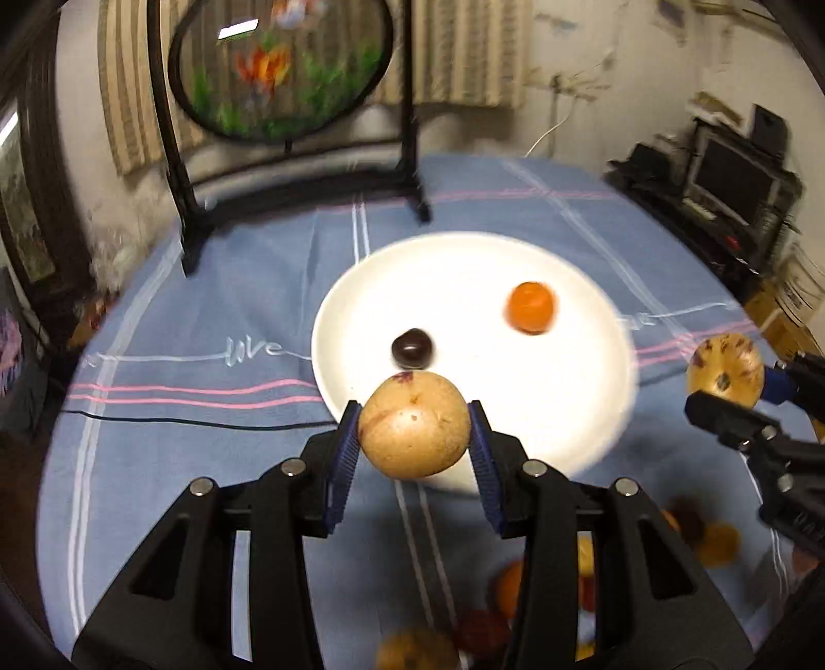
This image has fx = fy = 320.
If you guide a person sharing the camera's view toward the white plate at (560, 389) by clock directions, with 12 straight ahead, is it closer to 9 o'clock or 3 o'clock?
3 o'clock
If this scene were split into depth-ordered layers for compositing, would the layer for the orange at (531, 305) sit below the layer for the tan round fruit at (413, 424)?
yes
